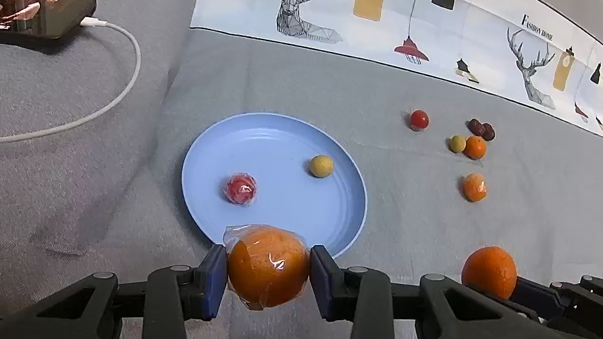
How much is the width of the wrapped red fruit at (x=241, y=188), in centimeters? 3.2
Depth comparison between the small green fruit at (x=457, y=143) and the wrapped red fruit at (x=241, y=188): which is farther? small green fruit
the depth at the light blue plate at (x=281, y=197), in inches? 15.1
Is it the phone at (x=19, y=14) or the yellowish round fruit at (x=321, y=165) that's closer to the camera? phone
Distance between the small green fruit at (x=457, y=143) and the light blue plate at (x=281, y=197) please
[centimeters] 30.9
